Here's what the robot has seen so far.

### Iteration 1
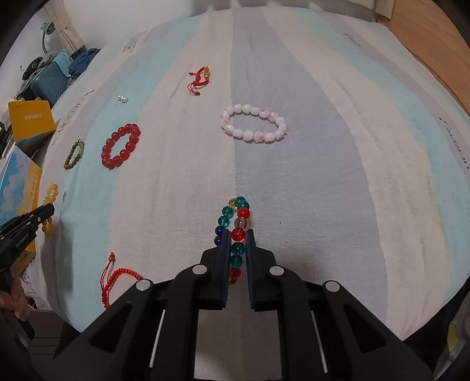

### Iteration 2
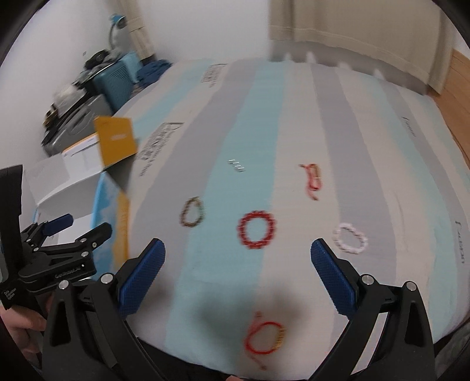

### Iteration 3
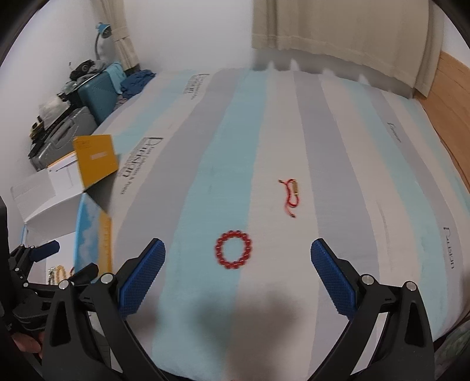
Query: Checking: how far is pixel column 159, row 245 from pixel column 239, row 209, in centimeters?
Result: 29.5 cm
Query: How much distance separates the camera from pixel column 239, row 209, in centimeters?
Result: 38.9 cm
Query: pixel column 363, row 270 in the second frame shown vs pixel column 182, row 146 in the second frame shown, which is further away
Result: pixel column 182, row 146 in the second frame shown
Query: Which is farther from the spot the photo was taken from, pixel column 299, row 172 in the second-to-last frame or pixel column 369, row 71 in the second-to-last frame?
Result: pixel column 369, row 71 in the second-to-last frame
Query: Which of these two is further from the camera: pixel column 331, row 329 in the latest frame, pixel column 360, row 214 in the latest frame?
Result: pixel column 360, row 214 in the latest frame
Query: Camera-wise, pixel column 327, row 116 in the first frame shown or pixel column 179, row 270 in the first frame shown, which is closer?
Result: pixel column 179, row 270 in the first frame shown
